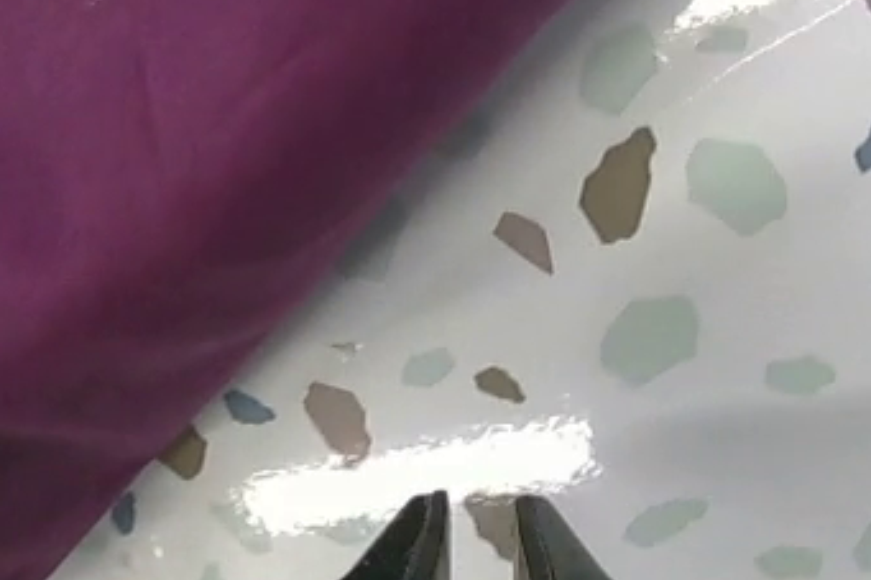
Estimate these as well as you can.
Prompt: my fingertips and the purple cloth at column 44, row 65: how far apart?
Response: 86 mm.

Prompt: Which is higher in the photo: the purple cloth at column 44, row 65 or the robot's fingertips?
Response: The purple cloth at column 44, row 65.

